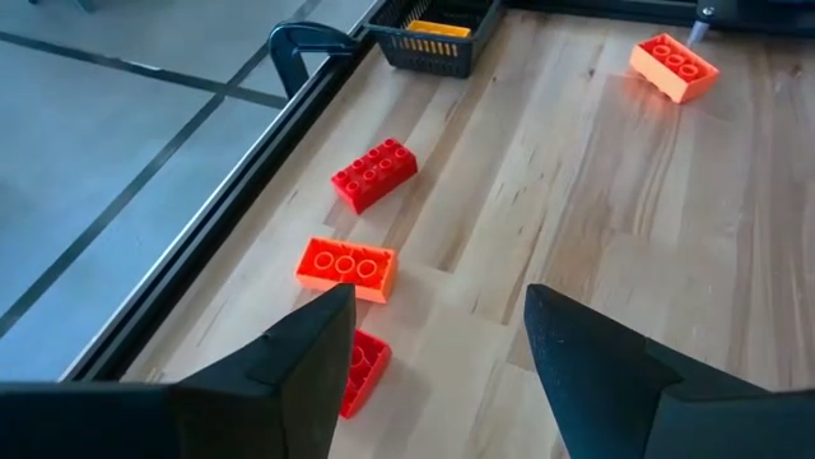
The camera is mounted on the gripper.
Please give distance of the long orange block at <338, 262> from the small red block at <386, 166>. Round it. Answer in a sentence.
As the crow flies, the long orange block at <338, 262> to the small red block at <386, 166> is 0.09 metres.
